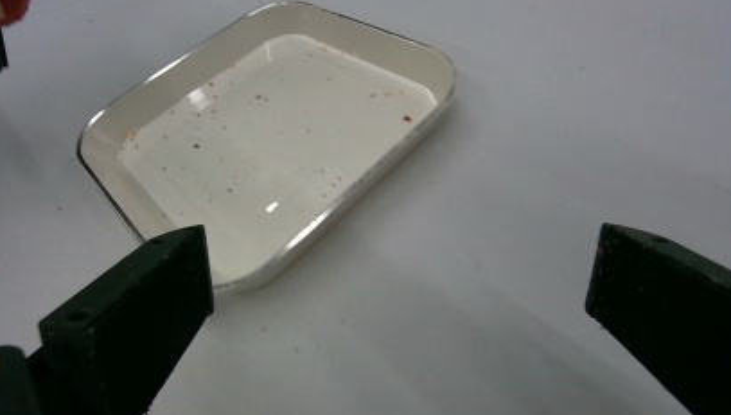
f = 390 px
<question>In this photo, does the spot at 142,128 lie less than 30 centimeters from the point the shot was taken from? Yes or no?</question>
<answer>Yes.</answer>
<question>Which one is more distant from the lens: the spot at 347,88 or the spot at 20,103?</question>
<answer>spot at 20,103</answer>
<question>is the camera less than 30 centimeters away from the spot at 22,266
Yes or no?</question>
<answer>Yes.</answer>
